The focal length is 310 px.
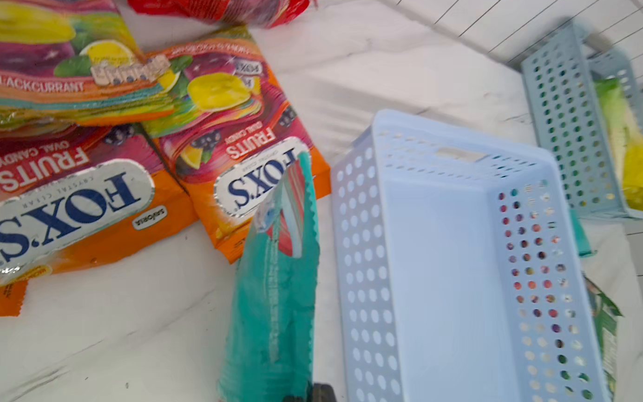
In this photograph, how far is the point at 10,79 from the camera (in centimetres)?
15.9

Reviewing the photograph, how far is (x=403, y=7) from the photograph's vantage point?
46.6cm

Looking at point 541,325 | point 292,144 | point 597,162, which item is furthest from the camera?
point 597,162

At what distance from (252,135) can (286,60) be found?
0.368ft

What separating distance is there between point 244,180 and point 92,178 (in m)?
0.098

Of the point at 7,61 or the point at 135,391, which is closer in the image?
the point at 7,61

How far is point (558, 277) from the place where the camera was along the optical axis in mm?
351

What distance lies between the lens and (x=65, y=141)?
17.6 cm

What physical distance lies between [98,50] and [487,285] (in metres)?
0.440

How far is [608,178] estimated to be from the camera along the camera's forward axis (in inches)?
18.71

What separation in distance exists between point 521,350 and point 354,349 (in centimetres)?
23.1

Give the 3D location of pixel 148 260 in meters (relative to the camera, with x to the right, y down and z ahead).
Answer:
(-0.122, 0.039, 0.207)

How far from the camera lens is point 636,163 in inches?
20.74

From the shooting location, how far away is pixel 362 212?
266 millimetres

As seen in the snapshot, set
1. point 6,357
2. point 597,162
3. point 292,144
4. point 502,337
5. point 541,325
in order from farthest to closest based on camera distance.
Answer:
1. point 597,162
2. point 502,337
3. point 541,325
4. point 292,144
5. point 6,357

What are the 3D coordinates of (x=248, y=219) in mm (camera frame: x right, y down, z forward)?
(-55, 14, 232)

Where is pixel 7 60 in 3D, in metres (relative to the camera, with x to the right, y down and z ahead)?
(-0.173, -0.072, 0.161)

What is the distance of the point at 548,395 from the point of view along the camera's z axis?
1.094 ft

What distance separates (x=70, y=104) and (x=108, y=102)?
1.9cm

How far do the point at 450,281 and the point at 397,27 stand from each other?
12.02 inches

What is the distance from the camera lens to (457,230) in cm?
39.2

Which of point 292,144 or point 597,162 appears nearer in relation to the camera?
point 292,144

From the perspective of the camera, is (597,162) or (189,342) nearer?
(189,342)
